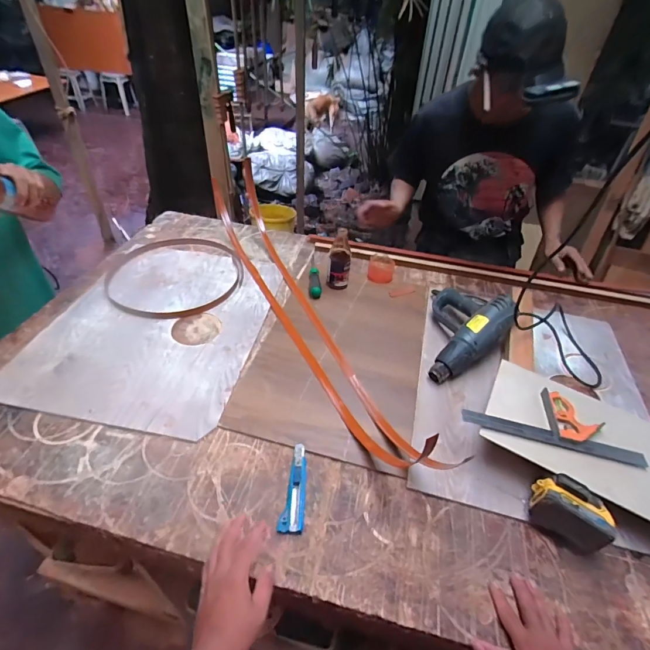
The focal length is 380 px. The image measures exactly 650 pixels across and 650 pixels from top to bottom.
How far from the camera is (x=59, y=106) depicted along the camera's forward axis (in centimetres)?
214.0

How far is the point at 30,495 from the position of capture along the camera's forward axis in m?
0.631

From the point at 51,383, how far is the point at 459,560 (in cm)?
82.9

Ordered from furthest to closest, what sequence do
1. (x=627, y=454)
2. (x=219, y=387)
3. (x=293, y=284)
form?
(x=293, y=284) → (x=219, y=387) → (x=627, y=454)

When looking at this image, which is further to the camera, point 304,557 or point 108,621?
point 108,621

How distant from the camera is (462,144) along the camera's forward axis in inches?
42.52

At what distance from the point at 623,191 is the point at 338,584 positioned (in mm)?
2171

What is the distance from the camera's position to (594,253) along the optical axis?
82.68 inches

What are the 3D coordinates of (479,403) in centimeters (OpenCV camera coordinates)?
(31.7, 16.2, 78.8)

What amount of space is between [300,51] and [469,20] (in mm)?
744

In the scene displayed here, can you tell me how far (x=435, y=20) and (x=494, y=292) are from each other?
1212 millimetres

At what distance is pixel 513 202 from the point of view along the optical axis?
3.863 feet

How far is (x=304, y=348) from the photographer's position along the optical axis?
2.937 feet

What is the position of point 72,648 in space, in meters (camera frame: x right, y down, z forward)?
(-0.738, 0.947, 1.123)

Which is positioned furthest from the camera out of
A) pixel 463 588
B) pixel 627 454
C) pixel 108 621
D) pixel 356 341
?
pixel 108 621

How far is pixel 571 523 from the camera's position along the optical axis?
572 millimetres

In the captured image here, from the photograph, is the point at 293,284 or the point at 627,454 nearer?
the point at 627,454

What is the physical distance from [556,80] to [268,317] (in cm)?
83.1

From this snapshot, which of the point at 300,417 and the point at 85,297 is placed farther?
the point at 85,297

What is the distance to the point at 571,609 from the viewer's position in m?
0.552

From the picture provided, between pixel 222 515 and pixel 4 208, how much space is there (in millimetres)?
657

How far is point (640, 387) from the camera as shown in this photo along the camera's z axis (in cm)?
89.8

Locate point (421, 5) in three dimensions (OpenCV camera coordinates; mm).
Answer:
(389, -1282, 1540)
